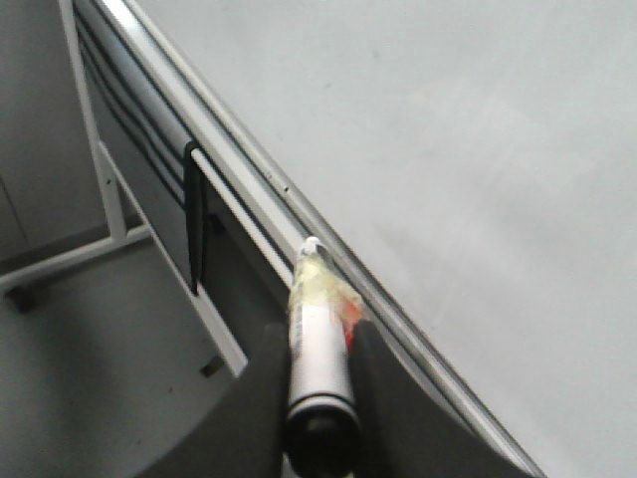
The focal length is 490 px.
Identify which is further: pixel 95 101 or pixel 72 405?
pixel 72 405

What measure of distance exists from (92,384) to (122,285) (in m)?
0.267

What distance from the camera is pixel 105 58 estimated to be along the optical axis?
681 mm

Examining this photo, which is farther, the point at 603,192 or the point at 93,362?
the point at 93,362

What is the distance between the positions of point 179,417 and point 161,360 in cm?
14.6

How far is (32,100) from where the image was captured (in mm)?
870

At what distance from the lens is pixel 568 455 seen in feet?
0.775

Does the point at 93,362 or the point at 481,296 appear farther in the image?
the point at 93,362

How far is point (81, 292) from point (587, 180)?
1.288 m

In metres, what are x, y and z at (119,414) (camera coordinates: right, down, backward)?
(-0.438, 0.402, -1.062)

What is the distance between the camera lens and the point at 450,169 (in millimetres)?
232

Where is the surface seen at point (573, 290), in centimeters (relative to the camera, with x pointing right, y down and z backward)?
(10.3, 2.5, -20.1)

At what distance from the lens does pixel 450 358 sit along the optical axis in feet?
0.933

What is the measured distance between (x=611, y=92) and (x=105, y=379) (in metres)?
1.177

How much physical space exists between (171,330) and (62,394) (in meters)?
0.264

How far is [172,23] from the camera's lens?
0.453 m

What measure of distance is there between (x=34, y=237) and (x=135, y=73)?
69.5cm

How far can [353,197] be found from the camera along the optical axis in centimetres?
30.5

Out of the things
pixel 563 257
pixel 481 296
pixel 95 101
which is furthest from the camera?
pixel 95 101

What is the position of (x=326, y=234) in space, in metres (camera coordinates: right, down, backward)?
(0.003, 0.004, -0.347)

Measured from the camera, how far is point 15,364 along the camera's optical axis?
109.7 centimetres

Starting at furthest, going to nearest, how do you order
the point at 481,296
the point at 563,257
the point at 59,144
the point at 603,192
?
the point at 59,144, the point at 481,296, the point at 563,257, the point at 603,192

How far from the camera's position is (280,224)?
1.332ft
